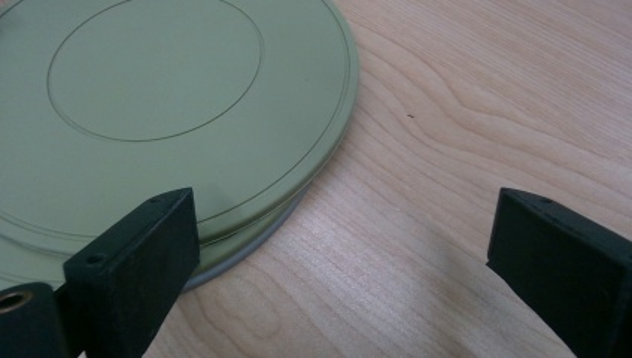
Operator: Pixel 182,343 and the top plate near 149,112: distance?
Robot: 2.9 inches
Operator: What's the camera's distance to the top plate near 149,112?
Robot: 4.1 inches
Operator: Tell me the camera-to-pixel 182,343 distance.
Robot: 3.9 inches
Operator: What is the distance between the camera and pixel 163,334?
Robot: 3.9 inches
